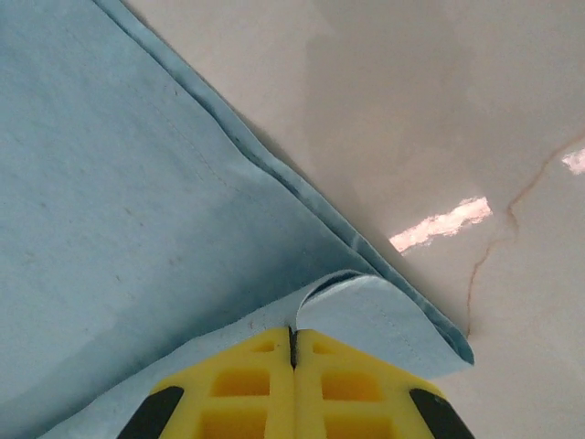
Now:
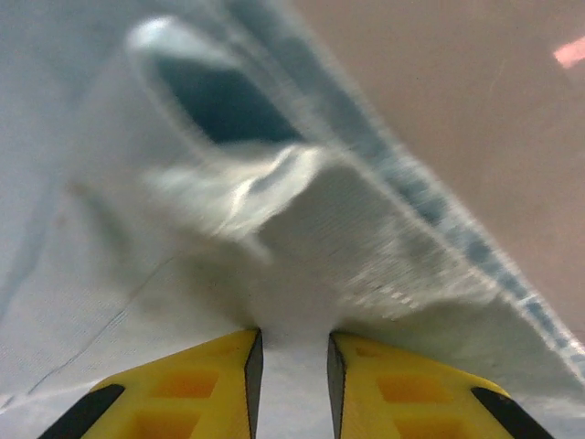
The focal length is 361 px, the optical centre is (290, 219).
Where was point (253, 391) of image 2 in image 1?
on the gripper
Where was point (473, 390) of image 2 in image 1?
on the gripper
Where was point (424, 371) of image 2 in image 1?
on the gripper
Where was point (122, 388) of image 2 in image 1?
on the gripper
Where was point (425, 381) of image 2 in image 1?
on the gripper
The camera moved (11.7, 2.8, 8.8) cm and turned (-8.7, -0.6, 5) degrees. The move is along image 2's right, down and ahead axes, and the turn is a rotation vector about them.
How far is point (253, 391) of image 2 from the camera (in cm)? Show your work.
Same point in image 1: it moves with the camera, so can't triangulate
Estimated depth: about 8.4 cm
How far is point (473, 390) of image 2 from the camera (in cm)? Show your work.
Same point in image 1: it moves with the camera, so can't triangulate
Estimated depth: about 6.2 cm
